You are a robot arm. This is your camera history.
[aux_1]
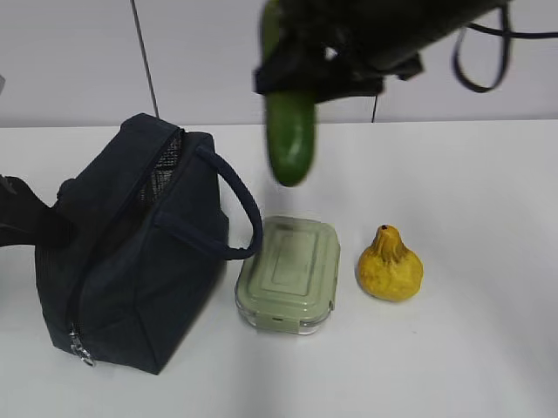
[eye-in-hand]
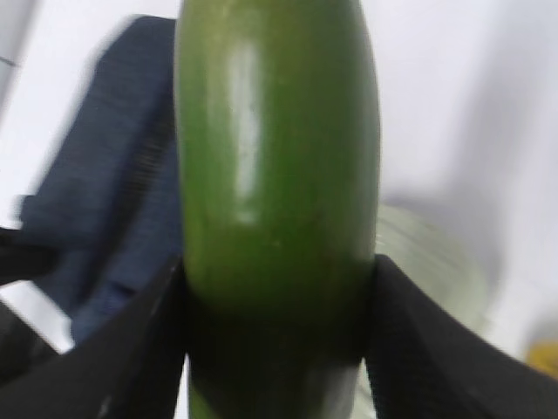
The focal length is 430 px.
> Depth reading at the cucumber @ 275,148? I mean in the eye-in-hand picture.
approximately 0.082 meters
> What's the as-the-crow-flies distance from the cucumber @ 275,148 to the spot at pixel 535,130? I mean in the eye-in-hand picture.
approximately 0.308 meters
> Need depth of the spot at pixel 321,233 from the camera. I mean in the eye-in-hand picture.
approximately 0.087 meters
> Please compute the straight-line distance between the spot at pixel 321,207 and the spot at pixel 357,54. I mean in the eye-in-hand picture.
approximately 0.032 meters
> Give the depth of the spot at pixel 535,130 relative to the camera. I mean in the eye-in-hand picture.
approximately 0.321 meters
